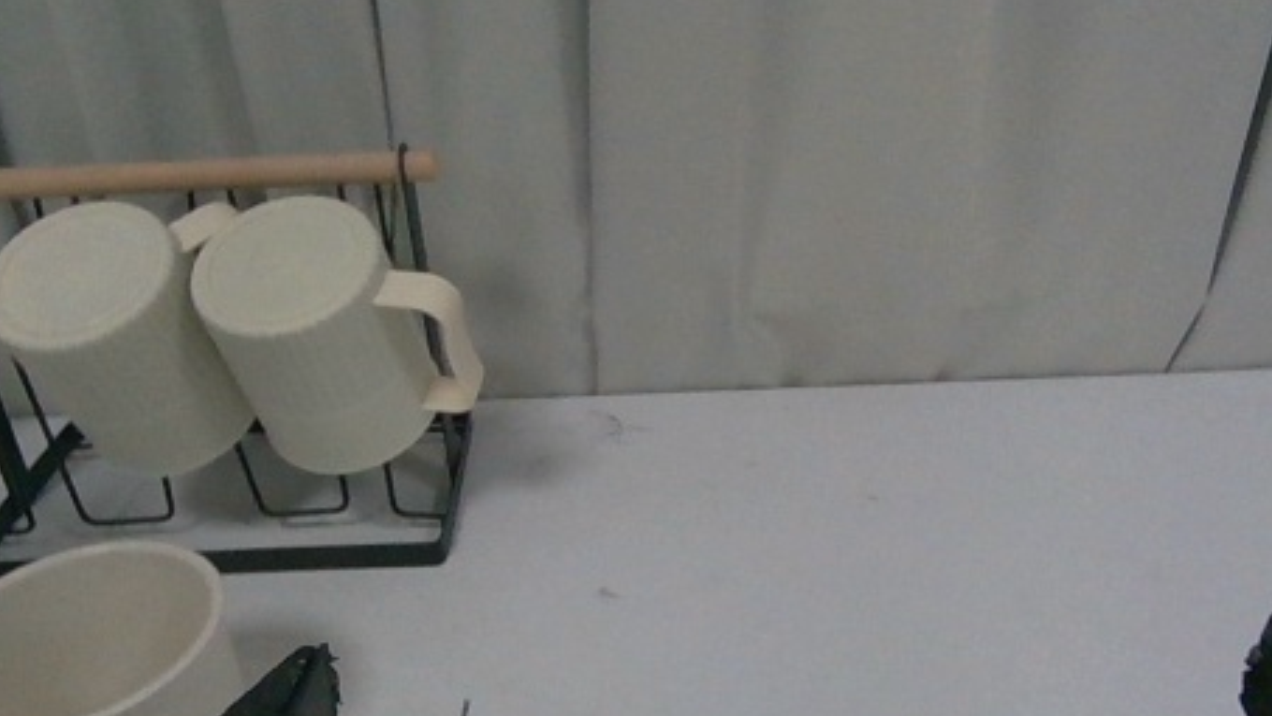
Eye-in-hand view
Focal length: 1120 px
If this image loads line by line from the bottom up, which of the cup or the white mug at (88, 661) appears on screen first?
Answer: The white mug
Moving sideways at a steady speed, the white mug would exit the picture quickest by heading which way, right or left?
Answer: Left
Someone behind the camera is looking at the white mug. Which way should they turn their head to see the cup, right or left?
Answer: Right
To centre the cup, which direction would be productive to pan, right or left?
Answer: Left
